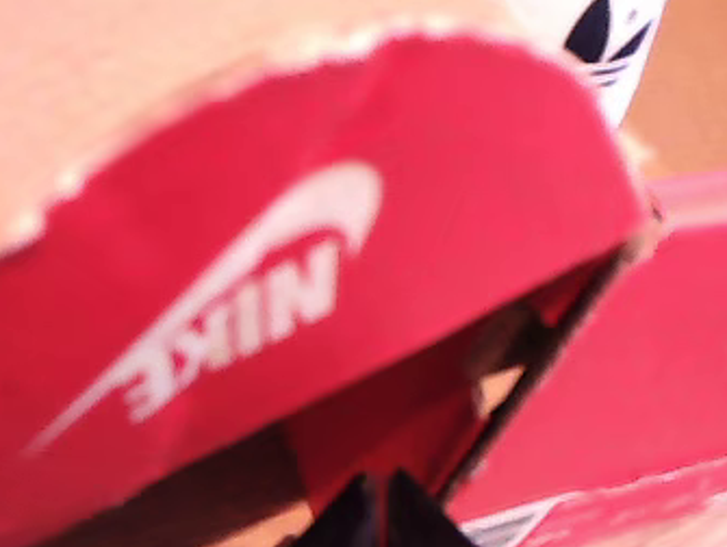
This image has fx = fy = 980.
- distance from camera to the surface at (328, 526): 0.112 meters.
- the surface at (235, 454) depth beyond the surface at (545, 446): 0.066 meters.
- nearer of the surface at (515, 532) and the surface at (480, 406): The surface at (480, 406).
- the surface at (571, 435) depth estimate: 0.126 meters.
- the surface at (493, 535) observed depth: 0.157 meters.
